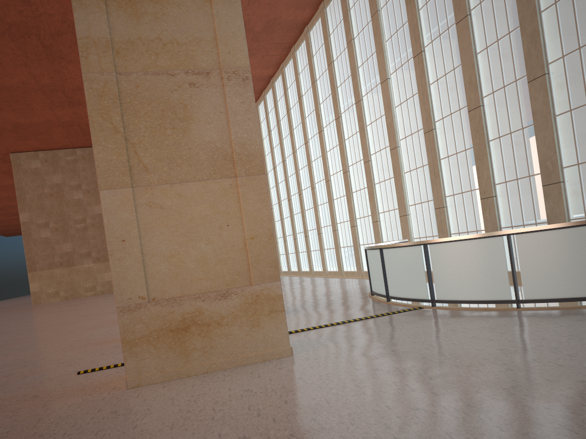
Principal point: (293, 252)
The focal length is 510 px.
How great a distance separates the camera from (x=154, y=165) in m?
9.17

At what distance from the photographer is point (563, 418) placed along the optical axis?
494cm

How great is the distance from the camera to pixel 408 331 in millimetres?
10484

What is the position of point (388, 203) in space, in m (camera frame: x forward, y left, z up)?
(27.72, -5.25, 2.71)

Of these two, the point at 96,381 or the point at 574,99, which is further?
the point at 574,99

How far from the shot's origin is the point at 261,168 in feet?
31.8

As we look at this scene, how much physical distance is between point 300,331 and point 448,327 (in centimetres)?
365

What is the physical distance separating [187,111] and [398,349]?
5782mm

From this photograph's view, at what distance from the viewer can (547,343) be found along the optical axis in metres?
7.91

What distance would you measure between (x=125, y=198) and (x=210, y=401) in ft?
13.0

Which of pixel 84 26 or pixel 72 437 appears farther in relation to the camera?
pixel 84 26

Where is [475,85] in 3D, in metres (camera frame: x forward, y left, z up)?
(19.44, -7.02, 6.43)

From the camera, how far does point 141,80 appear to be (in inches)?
361

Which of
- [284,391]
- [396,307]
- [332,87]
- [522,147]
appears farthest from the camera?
[332,87]

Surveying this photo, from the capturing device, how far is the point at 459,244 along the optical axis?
39.9ft

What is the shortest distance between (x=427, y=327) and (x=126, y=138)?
6.98 metres

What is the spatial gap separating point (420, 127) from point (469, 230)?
569 centimetres

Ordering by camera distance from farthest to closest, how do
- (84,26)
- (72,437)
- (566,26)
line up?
(566,26) > (84,26) > (72,437)

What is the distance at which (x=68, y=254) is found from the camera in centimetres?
5850

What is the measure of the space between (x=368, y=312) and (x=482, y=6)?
1280 centimetres

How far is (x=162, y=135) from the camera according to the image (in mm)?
9230

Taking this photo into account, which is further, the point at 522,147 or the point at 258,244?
the point at 522,147

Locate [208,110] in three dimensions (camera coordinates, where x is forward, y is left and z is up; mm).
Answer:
(9482, 1591, 2663)
